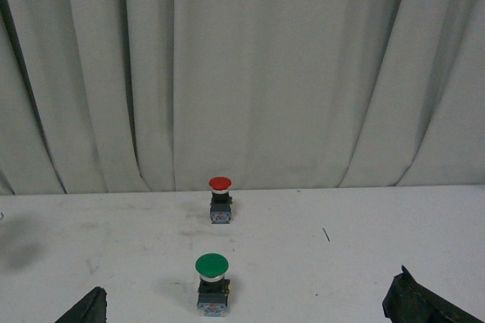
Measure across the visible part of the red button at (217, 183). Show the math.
Actual span ≈ 3.6 cm
Endpoints: (209, 183), (231, 183)
Span in pixels = 231 − 209 = 22 px
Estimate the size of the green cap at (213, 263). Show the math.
Actual span ≈ 3.4 cm
Endpoints: (198, 272), (225, 258)
Span in pixels = √((225 − 198)² + (272 − 258)²) = 30 px
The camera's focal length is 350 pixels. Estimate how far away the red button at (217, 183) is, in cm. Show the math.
Distance from the camera = focal length × actual span ÷ span in pixels = 350 × 3.6 ÷ 22 = 57.3 cm
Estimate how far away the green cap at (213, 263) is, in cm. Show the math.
Distance from the camera = focal length × actual span ÷ span in pixels = 350 × 3.4 ÷ 30 = 39.7 cm
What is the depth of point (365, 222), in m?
0.59
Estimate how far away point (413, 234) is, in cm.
55.9
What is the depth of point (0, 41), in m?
0.54
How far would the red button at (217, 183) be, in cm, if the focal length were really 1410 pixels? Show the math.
Distance from the camera = focal length × actual span ÷ span in pixels = 1410 × 3.6 ÷ 22 = 230.7 cm
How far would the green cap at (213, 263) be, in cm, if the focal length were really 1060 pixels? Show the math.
Distance from the camera = focal length × actual span ÷ span in pixels = 1060 × 3.4 ÷ 30 = 120.1 cm
